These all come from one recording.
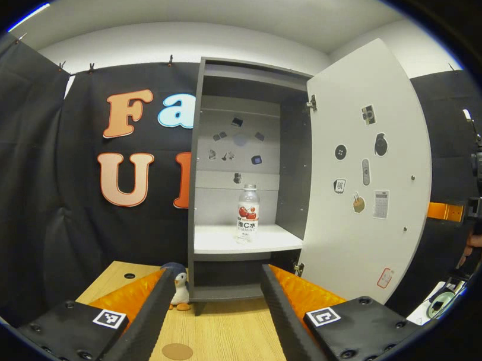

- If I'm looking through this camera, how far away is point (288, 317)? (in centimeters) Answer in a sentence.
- It's roughly 7.3 cm from the lens.
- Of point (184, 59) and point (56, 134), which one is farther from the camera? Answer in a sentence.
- That would be point (184, 59).
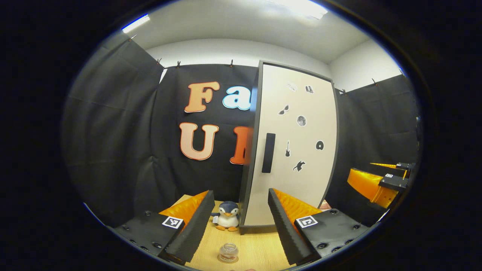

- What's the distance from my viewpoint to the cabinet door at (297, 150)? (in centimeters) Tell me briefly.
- Looks like 40.1 cm.
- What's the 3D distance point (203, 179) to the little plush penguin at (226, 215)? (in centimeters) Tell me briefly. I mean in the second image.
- About 48.1 cm.
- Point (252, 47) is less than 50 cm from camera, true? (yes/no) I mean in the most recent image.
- no
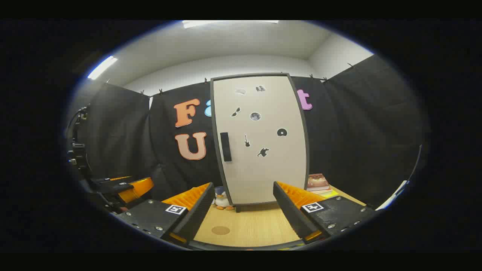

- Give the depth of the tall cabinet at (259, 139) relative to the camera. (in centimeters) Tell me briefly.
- Roughly 49.7 cm.
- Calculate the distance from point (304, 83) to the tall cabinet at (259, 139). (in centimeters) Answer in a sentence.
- It's about 104.1 cm.
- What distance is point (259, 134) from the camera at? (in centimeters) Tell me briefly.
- Somewhere near 49.6 cm.
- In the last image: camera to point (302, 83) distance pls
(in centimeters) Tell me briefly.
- About 103.0 cm.
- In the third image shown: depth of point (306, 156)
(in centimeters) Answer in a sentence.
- The camera is 47.5 cm from point (306, 156).
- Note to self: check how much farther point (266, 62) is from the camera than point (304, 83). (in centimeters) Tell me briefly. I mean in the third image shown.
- 54.6 cm, approximately.
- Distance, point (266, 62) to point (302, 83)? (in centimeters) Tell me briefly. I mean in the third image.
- Close to 97.0 cm.
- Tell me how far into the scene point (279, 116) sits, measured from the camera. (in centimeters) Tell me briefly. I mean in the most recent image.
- 48.6 cm from the camera.
